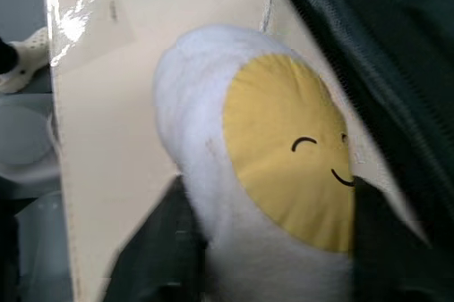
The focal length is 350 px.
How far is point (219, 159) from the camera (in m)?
0.064
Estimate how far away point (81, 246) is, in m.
0.136
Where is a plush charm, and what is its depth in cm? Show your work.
Location: (252, 130)
Edges: (198, 217), (350, 173)
Apparent size = sqrt((350 - 198)^2 + (217 - 173)^2) = 158 px
Actual size ≈ 3.1 cm
Depth = focal length * actual size / apparent size = 350 * 3.1 / 158 = 6.9 cm
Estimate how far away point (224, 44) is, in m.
0.084
